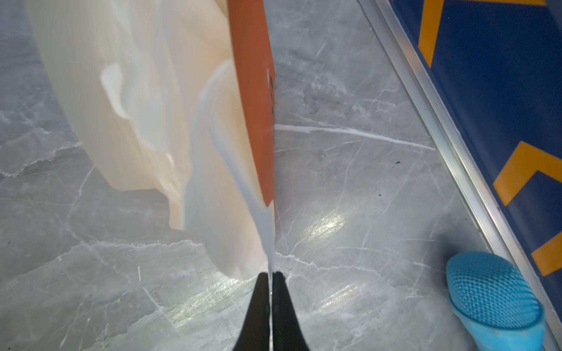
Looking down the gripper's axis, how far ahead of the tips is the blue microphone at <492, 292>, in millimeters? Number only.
20
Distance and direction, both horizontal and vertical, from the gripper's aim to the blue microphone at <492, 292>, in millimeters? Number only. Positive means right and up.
147, -40
